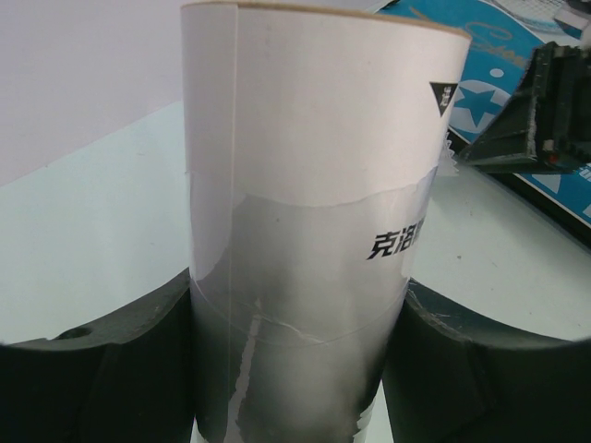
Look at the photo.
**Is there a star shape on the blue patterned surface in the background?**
Yes, there is a star shape on the blue patterned surface.

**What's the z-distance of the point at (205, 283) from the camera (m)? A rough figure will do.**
About 0.09 m

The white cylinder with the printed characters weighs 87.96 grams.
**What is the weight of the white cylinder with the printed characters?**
The white cylinder weighs 87.96 grams.

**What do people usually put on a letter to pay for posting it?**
A stamp

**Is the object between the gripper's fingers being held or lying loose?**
Being held

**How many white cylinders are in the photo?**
One

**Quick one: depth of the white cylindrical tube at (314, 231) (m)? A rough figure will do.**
About 0.07 m

